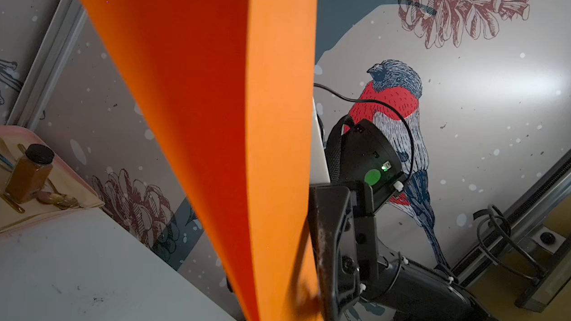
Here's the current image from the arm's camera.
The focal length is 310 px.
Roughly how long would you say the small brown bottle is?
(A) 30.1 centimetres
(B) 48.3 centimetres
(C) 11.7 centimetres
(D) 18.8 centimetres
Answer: (C)
